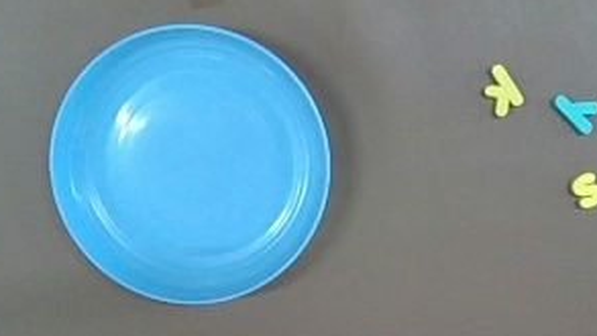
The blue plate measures 19.9 cm across.
